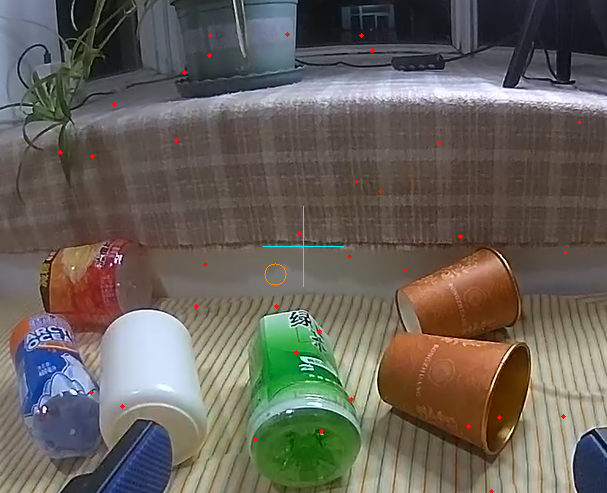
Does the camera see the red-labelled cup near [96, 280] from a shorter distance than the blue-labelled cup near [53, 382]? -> Nope.
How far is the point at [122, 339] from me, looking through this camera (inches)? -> ~12.5 in.
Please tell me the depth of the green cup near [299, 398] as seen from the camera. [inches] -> ~10.0 in.
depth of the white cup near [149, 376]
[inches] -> ~11.1 in.
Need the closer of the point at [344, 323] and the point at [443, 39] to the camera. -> The point at [344, 323].
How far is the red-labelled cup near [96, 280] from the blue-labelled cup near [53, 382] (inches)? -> ~5.7 in.
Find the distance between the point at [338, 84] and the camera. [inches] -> ~18.8 in.
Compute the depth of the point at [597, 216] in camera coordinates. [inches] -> ~14.7 in.
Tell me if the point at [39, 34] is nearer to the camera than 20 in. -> Nope.
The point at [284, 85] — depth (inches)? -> ~19.9 in.
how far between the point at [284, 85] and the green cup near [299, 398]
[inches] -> ~14.1 in.
